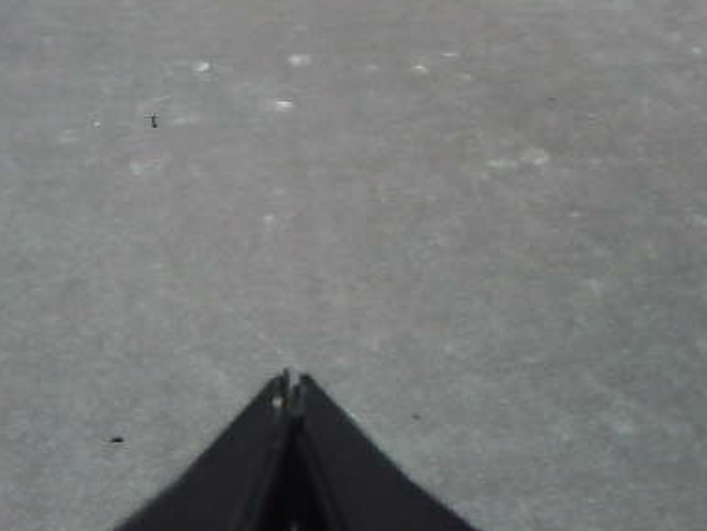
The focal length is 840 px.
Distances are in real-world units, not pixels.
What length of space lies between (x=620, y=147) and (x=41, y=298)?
1.002 feet

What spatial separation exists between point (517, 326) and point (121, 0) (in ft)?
1.577

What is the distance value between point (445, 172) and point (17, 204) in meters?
0.216

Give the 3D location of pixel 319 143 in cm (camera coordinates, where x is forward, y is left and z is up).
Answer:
(46.2, 1.9, 6.8)

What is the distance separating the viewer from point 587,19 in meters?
0.622

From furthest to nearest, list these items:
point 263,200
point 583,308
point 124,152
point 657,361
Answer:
point 124,152, point 263,200, point 583,308, point 657,361

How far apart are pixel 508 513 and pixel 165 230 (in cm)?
20.6

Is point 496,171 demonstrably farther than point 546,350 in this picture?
Yes

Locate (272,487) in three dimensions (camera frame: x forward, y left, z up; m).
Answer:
(0.105, 0.010, -0.028)

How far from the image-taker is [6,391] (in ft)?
0.982

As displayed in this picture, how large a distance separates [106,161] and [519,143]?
0.224m

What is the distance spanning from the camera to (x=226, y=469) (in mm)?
98

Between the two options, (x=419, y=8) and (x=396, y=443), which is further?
(x=419, y=8)

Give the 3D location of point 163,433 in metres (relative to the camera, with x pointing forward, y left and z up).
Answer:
(0.284, 0.065, -0.057)

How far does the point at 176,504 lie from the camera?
0.090m

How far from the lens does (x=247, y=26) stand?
0.616 m

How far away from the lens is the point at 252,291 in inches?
13.79

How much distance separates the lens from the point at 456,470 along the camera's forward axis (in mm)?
275

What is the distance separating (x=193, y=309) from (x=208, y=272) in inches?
1.02

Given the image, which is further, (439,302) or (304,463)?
(439,302)

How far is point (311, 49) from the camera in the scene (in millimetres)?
580

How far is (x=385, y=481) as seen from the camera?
0.096 m

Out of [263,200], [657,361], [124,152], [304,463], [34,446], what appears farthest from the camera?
[124,152]
